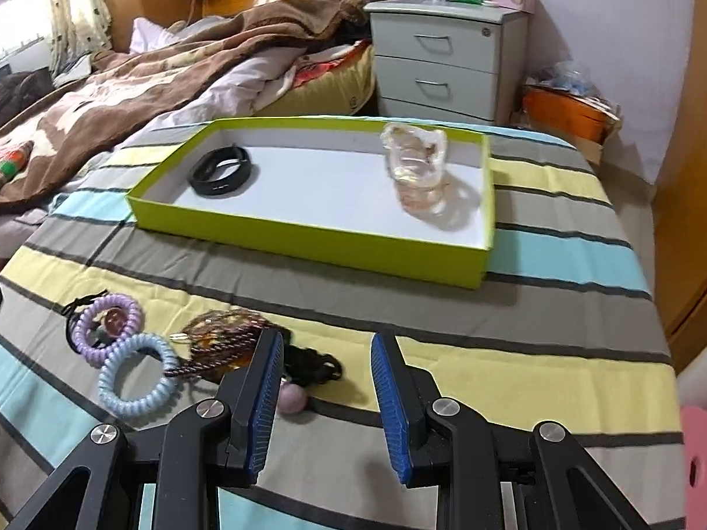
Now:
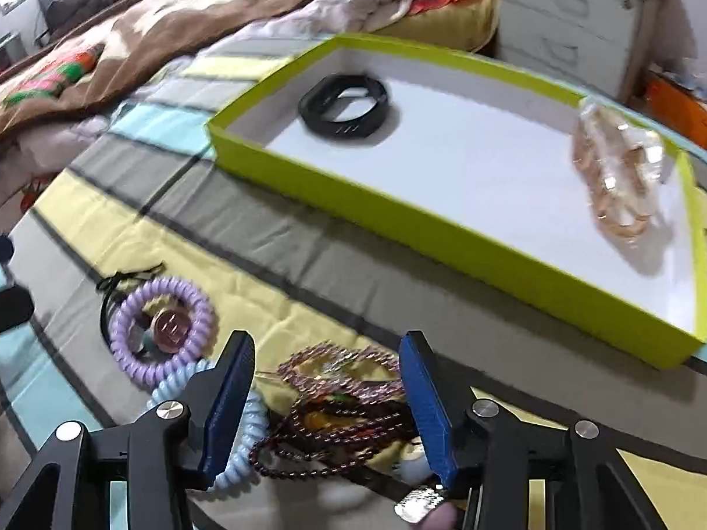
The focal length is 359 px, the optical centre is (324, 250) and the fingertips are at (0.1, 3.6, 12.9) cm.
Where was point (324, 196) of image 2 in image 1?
[208, 229]
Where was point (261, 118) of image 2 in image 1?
[167, 186]
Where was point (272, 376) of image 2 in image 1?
[180, 338]
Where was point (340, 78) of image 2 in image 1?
[215, 152]
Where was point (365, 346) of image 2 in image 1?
[236, 309]
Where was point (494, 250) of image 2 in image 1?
[314, 233]
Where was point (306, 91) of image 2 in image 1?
[192, 165]
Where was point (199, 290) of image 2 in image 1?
[131, 298]
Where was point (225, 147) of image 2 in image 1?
[142, 211]
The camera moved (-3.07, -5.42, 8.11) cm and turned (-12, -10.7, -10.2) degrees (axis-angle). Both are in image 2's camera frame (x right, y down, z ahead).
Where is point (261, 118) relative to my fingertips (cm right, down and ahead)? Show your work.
Same point in image 1: (167, 186)
Lens distortion: too large to triangulate
Estimated depth: about 22.5 cm
Right of the camera: about -4.1 cm
Down from the camera: about -8.8 cm
From the fingertips = (right, down, depth) - fingertips = (-4.1, -8.8, 22.5) - (0.1, 3.6, 12.9) = (-4.2, -12.4, 9.6) cm
Between the fingers? no
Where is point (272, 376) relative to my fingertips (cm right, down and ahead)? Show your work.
Same point in image 1: (180, 338)
Lens distortion: small
Without the rotation = (180, 338) rotated by (12, 10.7, 10.2) degrees = (250, 240)
Shift in y = 240 - 376 = -136 px
Pixels from centre = 240 - 250 = -10 px
Depth = (focal length * move down - pixels from centre * move ahead) / shift = (359 * (-5.42) - (-10) * 8.11) / (-136) = (-1945.78 - (-81.1)) / (-136) = -1864.68 / (-136) = 13.7 cm
Right of the camera: about -2.1 cm
Down from the camera: about 5.1 cm
From the fingertips = (right, down, depth) - fingertips = (-2.1, 5.1, 13.7) - (0.1, 3.6, 12.9) = (-2.2, 1.5, 0.8) cm
Between the fingers? maybe
